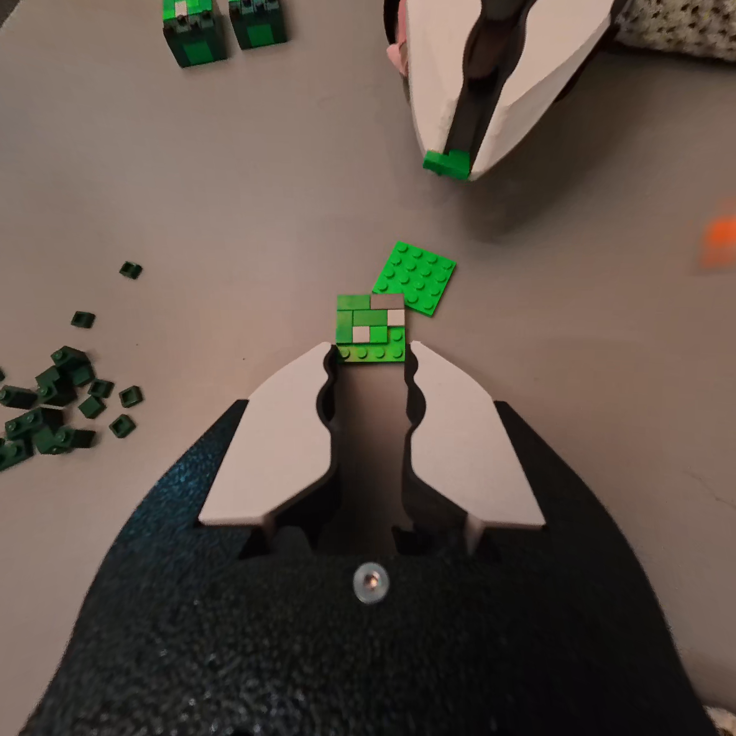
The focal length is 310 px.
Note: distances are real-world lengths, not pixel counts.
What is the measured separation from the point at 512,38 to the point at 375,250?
0.089 metres

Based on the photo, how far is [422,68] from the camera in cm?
10.5

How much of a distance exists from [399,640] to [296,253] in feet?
0.537

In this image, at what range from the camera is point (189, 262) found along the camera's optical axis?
0.168 m

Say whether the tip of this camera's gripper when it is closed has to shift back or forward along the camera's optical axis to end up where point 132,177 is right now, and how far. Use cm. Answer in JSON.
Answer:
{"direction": "forward", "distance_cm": 4.2}

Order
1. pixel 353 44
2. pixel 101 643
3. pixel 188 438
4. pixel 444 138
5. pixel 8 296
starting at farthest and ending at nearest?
pixel 353 44 > pixel 8 296 > pixel 188 438 > pixel 444 138 > pixel 101 643

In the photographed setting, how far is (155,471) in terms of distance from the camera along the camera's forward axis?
0.138 meters

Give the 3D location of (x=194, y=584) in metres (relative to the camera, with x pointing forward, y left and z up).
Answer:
(0.052, 0.029, -0.037)

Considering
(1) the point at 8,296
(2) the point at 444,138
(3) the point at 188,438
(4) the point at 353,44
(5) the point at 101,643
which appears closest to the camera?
(5) the point at 101,643

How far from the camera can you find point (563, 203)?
16.6 cm

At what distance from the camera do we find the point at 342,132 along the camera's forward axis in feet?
0.615

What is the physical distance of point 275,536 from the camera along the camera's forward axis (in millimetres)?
64

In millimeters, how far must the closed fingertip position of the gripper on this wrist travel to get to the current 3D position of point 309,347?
30

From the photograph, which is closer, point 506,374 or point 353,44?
point 506,374

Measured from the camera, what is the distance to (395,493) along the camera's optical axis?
131 millimetres

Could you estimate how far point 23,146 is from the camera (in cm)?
19.7

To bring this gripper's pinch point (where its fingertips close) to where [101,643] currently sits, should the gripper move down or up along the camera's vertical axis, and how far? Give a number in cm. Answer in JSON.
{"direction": "down", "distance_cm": 5.0}

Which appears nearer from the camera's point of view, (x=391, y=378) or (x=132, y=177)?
(x=391, y=378)

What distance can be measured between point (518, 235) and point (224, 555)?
0.596ft

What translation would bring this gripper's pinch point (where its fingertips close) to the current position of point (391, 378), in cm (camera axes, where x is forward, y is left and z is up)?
(0.1, -1.0, -1.4)

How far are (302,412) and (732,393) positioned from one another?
0.183m

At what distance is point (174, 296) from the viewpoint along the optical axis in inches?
6.38

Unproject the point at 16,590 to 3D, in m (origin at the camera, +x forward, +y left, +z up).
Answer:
(0.127, 0.144, -0.091)

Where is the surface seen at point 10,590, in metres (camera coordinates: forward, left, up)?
(0.127, 0.147, -0.091)

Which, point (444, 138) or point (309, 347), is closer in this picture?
point (444, 138)

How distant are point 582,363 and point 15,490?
26.2 cm

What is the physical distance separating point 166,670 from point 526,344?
0.154 meters
